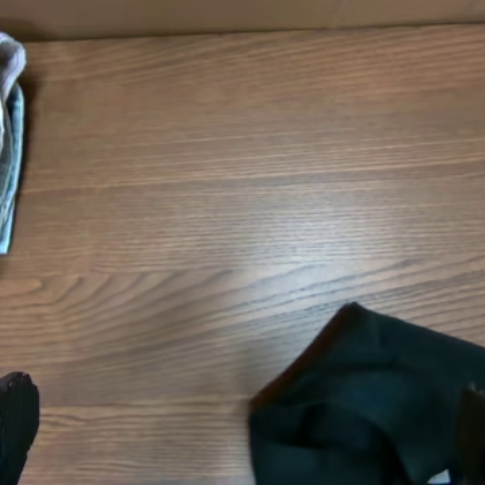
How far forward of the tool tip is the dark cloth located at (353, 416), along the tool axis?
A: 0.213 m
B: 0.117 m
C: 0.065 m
A: 0.213 m
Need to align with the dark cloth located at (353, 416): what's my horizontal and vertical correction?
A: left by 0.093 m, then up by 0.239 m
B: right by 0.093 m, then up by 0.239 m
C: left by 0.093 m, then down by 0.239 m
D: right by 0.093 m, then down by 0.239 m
D: right by 0.093 m, then down by 0.239 m
